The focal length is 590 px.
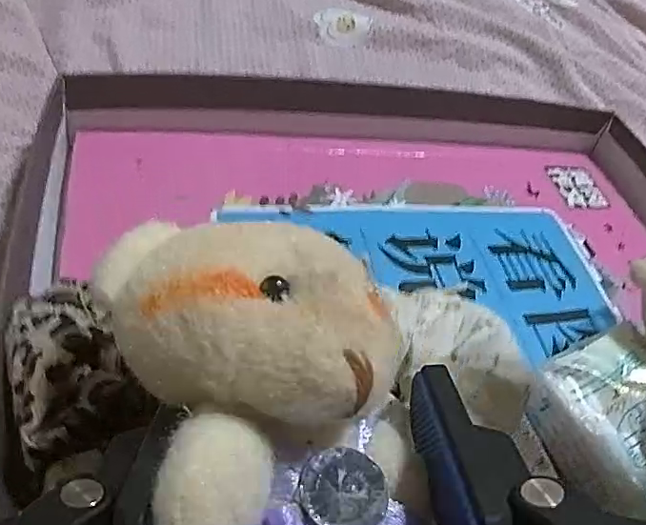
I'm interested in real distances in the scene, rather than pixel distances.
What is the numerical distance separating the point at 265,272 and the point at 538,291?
170 millimetres

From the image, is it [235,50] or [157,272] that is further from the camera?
[235,50]

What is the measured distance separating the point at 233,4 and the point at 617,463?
1.005 feet

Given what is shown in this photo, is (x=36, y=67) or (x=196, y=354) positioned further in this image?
(x=36, y=67)

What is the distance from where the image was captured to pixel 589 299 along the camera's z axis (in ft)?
0.777

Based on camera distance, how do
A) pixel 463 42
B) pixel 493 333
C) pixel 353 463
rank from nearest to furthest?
pixel 353 463 → pixel 493 333 → pixel 463 42

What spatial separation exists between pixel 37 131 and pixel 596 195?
0.273 m

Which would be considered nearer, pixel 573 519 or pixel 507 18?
pixel 573 519

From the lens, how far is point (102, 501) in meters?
0.075

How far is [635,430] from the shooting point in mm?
167

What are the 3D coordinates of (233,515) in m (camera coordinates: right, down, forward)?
(-0.012, 0.036, 0.077)

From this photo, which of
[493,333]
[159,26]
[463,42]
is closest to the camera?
[493,333]

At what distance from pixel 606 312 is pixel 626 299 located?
19 mm

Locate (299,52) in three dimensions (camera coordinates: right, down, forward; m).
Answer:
(-0.013, -0.114, 0.306)

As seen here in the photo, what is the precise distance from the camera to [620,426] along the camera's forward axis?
16.8cm

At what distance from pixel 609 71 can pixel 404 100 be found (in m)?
0.221

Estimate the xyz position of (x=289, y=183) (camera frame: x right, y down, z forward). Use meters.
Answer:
(-0.014, -0.033, 0.242)

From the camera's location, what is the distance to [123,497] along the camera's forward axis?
3.00 inches

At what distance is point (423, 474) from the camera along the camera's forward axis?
3.88 inches

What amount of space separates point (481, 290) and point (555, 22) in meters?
0.322

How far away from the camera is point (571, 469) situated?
0.551ft

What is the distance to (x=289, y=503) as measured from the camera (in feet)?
0.286

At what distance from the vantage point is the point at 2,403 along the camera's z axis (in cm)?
12.8
